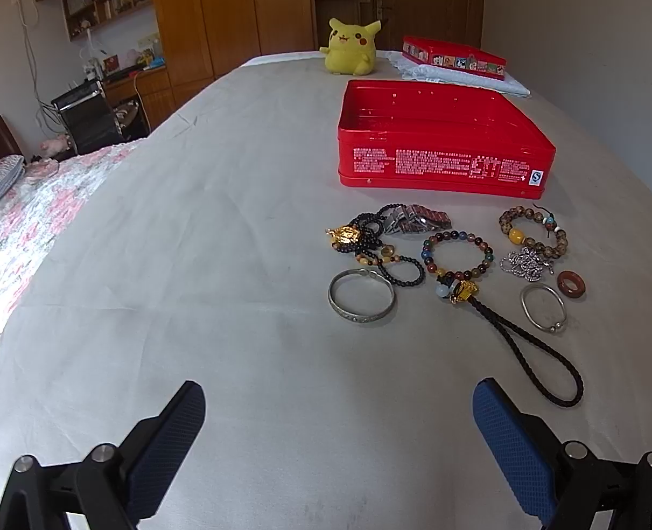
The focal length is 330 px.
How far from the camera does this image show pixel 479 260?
0.876 ft

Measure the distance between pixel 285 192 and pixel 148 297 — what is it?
18.2cm

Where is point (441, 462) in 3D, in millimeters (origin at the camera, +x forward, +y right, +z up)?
(154, 65, -111)

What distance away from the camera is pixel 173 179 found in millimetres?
412

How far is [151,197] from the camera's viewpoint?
0.384 metres

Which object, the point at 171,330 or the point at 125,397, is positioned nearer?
the point at 125,397

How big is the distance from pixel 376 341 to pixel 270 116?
47.2 centimetres

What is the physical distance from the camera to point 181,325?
23.7 centimetres

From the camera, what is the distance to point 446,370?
197 millimetres

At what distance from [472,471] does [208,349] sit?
7.51 inches

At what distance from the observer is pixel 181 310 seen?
0.813 feet

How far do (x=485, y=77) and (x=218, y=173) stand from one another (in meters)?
0.720

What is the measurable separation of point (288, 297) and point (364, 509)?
0.160 m

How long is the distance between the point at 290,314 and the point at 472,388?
5.41 inches

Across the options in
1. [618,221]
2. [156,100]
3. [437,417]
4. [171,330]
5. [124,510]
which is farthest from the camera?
[156,100]

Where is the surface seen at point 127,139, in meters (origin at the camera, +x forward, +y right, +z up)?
(2.012, -1.472, 0.953)

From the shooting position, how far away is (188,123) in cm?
57.5

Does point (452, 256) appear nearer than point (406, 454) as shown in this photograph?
No

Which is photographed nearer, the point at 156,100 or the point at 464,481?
the point at 464,481

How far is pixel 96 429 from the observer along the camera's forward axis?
0.571 feet

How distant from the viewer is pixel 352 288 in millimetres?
253

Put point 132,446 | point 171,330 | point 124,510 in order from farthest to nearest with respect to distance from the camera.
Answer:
point 171,330 → point 132,446 → point 124,510

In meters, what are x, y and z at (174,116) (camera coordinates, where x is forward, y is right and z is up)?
(0.630, -0.340, 0.336)
